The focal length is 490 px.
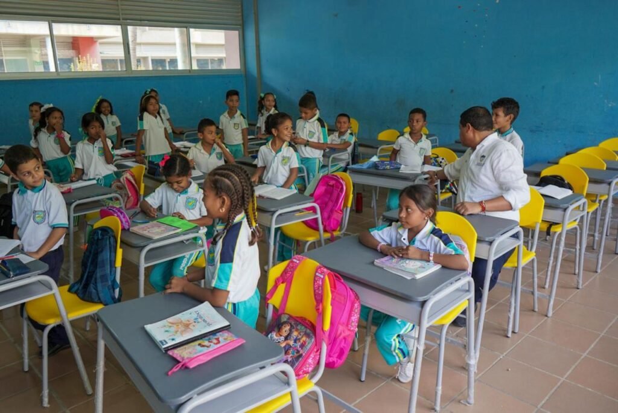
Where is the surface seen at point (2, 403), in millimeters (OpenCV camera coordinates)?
(-1447, 931, 2297)

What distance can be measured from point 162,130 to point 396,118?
11.1 feet

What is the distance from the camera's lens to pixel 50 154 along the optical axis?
5.03 metres

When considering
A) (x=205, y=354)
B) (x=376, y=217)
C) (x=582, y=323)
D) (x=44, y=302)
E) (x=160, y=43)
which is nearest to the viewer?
(x=205, y=354)

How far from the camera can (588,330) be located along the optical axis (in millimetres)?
2838

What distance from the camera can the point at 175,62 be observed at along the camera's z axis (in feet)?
28.6

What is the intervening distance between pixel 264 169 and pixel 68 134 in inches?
103

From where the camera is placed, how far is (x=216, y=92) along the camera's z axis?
911 centimetres

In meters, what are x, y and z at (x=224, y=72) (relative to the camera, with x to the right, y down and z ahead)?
(-1.60, -2.54, 9.21)

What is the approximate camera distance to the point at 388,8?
22.8 feet

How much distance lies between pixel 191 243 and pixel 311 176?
221 cm

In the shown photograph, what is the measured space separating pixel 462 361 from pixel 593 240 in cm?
248

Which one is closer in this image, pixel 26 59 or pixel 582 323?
pixel 582 323

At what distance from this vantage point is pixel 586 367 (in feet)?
8.14

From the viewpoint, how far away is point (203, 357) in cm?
132

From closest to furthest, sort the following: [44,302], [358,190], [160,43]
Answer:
[44,302], [358,190], [160,43]

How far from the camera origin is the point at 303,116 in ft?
16.0

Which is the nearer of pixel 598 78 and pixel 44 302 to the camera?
pixel 44 302

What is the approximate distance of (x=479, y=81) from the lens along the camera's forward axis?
20.1ft

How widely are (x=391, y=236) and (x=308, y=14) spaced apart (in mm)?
6761

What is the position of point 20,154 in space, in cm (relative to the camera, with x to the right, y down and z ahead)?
(-146, -26, 246)

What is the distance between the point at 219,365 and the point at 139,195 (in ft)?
9.20
